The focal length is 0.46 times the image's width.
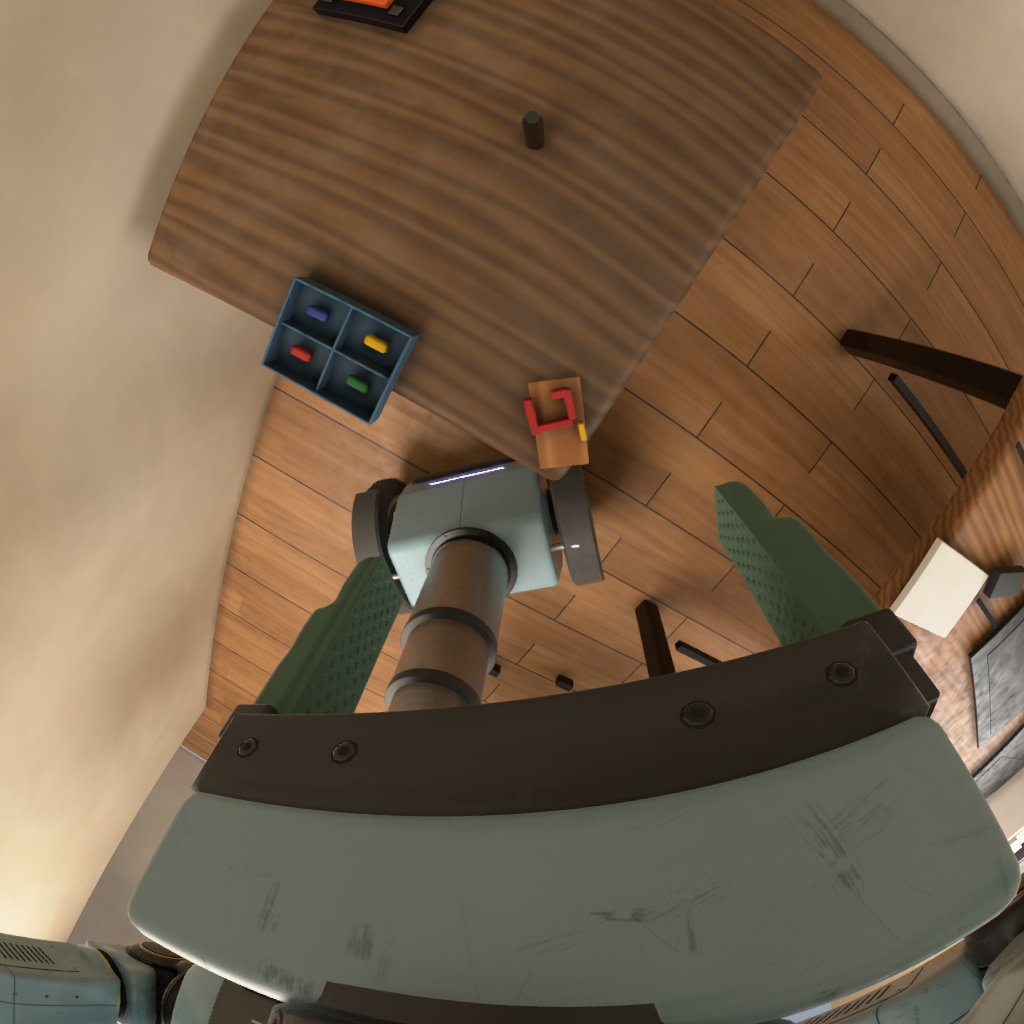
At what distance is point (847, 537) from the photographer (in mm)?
1280

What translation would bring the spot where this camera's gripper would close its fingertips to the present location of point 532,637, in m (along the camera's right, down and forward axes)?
(0.056, 0.404, 1.379)

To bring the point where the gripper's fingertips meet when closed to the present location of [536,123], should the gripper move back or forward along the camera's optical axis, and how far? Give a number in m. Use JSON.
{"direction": "forward", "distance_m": 0.134}

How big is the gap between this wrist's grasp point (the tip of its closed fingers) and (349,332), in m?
0.382

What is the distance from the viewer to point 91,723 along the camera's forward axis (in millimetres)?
836

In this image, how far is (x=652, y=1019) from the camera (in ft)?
0.070

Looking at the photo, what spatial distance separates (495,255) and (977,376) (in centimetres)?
89.1

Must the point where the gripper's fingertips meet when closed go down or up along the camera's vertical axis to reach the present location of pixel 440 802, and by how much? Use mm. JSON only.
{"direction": "down", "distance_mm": 24}

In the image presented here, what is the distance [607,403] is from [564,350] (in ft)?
0.221

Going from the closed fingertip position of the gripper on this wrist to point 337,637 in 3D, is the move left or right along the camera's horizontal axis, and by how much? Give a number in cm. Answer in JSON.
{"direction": "left", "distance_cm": 5.9}

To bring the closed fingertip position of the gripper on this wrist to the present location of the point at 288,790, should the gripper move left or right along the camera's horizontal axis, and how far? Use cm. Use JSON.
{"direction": "left", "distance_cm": 4.5}

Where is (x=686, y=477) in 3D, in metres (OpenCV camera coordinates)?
(0.483, -0.096, 1.248)

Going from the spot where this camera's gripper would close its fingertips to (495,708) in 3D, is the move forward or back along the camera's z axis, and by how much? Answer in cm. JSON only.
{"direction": "back", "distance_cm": 8.8}

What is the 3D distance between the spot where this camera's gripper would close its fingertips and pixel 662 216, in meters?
0.377

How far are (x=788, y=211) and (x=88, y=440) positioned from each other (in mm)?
1603

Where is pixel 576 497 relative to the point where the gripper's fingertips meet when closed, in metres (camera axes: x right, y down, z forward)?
(0.117, -0.041, 0.790)

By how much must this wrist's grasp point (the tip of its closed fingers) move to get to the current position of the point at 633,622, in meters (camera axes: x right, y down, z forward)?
(0.383, 0.347, 1.322)

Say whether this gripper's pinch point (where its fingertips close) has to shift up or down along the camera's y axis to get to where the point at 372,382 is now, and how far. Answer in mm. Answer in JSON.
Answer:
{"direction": "up", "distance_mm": 143}

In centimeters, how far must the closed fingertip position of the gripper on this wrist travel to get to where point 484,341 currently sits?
33.2

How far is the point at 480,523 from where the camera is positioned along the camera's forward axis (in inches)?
37.85
